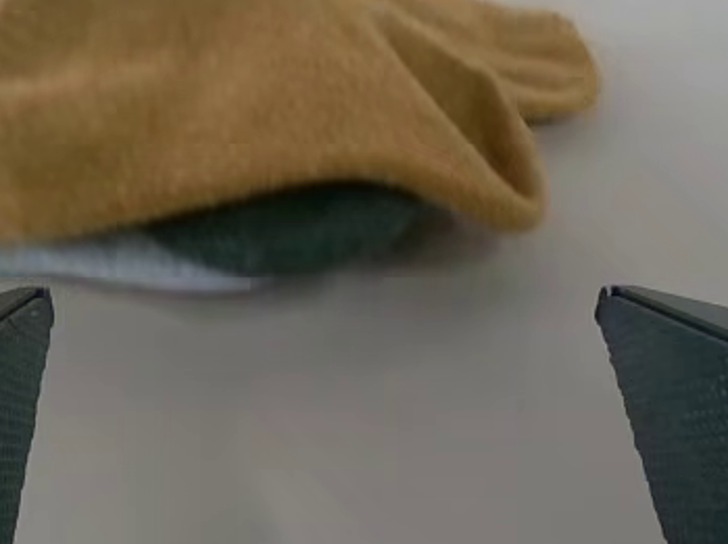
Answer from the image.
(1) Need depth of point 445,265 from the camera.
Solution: Looks like 8.5 inches.
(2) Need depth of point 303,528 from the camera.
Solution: Looks like 6.1 inches.
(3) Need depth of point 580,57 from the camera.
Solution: Looks like 11.6 inches.
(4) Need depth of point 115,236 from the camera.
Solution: Looks like 7.3 inches.
